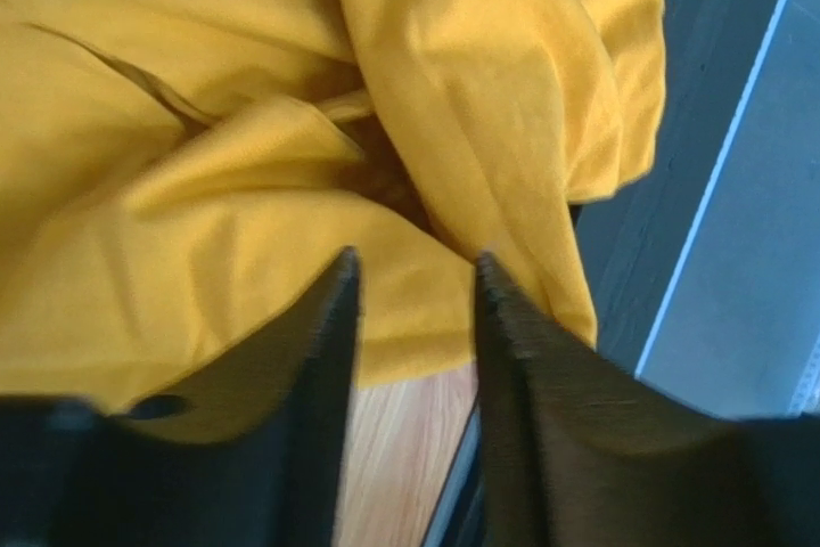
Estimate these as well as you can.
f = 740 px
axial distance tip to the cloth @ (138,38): 8.5 centimetres
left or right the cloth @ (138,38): Left
